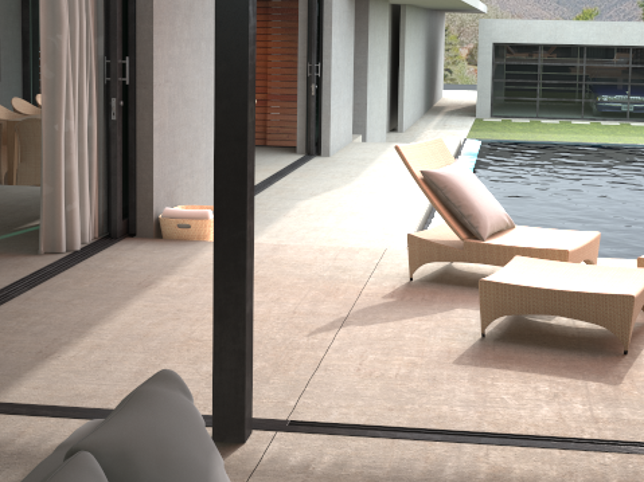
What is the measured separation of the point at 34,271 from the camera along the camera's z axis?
7.27 m

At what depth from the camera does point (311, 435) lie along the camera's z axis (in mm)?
4497

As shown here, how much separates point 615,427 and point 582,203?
8.24 meters

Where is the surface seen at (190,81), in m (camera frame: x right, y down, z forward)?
(-1.03, -1.26, 9.30)

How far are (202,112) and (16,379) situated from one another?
4792 mm

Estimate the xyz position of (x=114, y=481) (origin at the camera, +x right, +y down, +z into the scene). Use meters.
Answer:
(-0.33, 0.38, 1.92)

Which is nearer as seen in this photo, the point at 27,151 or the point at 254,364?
the point at 254,364

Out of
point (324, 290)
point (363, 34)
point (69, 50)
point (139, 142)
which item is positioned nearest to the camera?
point (324, 290)

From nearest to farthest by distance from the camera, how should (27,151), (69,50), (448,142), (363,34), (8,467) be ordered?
1. (8,467)
2. (69,50)
3. (27,151)
4. (448,142)
5. (363,34)

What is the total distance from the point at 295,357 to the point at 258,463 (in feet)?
4.59

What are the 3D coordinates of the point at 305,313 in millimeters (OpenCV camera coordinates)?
(-85, 387, 6433)

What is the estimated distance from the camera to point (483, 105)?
33.1 meters

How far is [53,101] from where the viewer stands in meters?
7.70

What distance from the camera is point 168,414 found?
215 centimetres

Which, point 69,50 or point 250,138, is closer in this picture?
point 250,138

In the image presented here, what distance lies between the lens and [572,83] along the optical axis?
3276 centimetres

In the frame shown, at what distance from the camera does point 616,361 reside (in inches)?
220

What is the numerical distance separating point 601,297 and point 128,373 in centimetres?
225

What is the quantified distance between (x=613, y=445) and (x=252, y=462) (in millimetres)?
1344

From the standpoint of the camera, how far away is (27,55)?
17861mm

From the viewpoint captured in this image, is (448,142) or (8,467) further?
(448,142)

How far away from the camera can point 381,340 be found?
19.4ft

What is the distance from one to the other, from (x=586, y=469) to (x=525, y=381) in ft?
3.56
